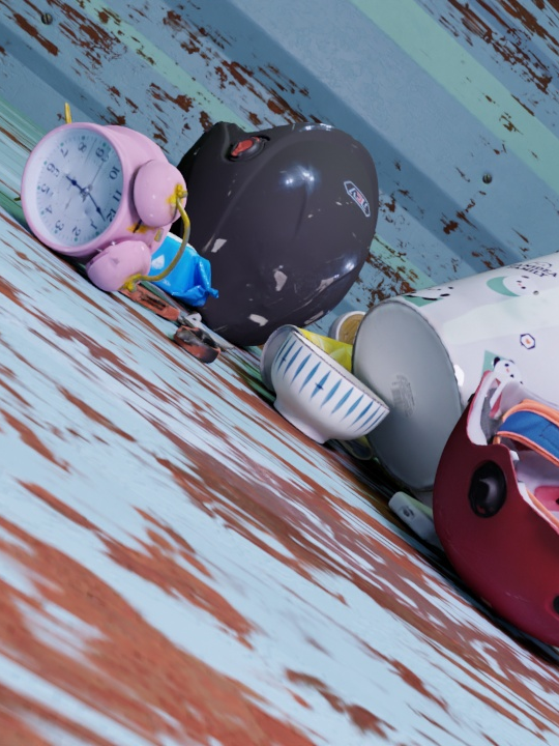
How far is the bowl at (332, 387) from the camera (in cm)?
86.6
